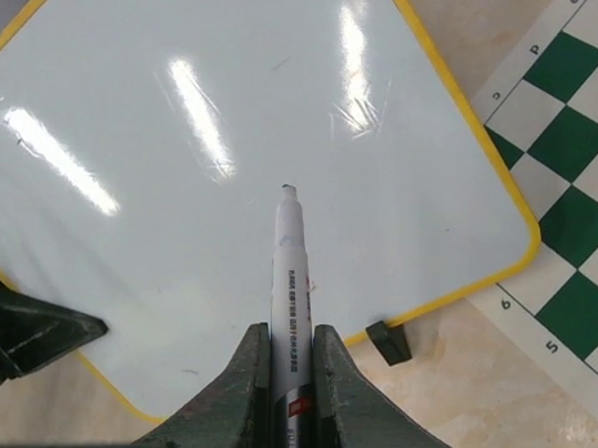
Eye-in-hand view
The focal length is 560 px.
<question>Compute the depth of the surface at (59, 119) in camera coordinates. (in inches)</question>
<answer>The depth is 13.5 inches.</answer>
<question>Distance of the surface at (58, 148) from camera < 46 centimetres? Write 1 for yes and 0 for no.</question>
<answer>1</answer>
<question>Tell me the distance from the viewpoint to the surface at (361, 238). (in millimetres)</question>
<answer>Maybe 324 millimetres.</answer>
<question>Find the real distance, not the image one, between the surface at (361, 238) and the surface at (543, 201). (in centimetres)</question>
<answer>Just about 11.7 centimetres.</answer>
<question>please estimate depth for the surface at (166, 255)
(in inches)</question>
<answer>I'd say 14.8 inches.</answer>
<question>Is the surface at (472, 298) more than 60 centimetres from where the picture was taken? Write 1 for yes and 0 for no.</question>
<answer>0</answer>
